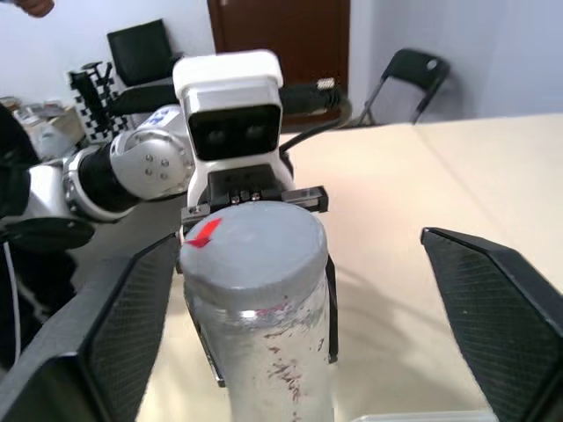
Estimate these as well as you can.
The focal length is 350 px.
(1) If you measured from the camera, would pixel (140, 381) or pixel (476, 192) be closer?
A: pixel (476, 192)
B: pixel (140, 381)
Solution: B: pixel (140, 381)
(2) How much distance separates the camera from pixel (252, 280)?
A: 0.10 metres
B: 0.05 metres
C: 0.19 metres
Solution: A: 0.10 metres
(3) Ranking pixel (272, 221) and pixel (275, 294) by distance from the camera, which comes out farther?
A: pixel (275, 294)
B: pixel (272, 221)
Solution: B: pixel (272, 221)
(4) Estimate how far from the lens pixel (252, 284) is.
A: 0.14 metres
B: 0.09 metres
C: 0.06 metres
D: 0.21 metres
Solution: B: 0.09 metres
